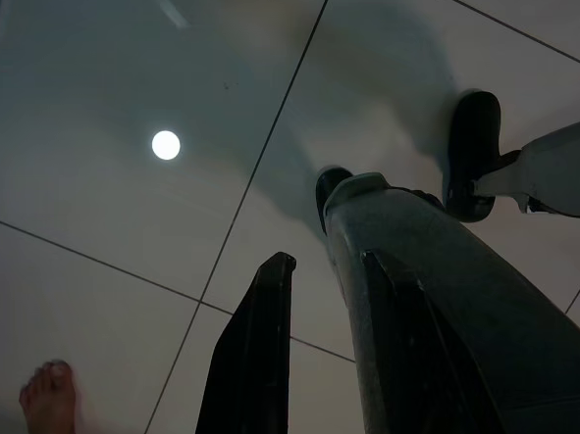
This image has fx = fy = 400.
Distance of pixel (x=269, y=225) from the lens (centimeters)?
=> Somewhere near 61.0 centimeters.
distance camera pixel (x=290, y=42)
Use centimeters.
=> I'd estimate 53.7 centimeters.
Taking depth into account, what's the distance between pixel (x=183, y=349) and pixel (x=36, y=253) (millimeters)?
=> Around 278 millimeters, point to point.
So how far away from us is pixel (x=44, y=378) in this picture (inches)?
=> It's 26.3 inches away.
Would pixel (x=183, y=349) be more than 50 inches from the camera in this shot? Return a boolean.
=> false
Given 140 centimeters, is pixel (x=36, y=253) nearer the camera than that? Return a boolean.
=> true
